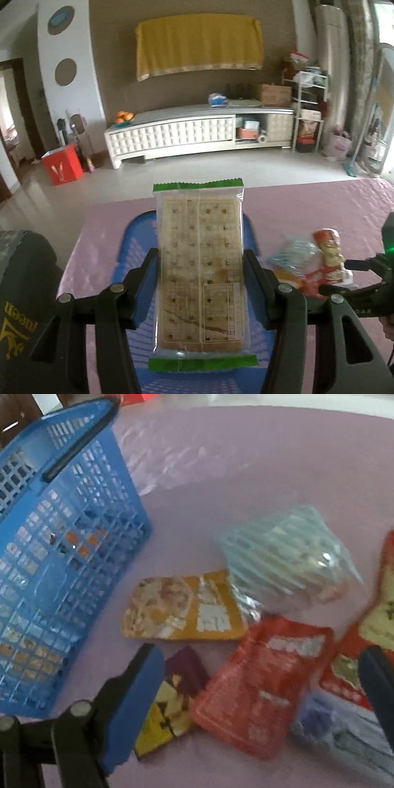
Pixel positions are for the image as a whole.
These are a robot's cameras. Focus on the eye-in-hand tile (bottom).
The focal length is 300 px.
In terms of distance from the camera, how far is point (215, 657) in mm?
195

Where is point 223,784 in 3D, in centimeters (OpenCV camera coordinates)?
(1.0, 12.2, 15.7)

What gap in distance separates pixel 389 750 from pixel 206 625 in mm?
138

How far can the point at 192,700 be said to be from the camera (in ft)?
0.599

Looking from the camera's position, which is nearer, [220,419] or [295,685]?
[295,685]

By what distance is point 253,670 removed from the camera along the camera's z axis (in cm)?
17.1

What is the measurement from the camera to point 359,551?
198 mm

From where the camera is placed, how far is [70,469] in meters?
0.168

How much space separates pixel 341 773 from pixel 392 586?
0.406ft

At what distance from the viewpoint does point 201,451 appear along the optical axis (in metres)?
0.329

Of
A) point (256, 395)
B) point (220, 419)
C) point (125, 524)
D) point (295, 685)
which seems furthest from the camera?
point (256, 395)

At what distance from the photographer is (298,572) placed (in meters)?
0.178

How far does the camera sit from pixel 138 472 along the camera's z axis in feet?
1.153

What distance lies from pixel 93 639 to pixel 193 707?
123mm

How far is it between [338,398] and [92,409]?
132.8 centimetres

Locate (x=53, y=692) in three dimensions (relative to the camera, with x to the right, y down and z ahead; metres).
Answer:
(-0.128, 0.087, 0.224)

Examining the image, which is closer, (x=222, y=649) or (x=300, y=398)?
(x=222, y=649)
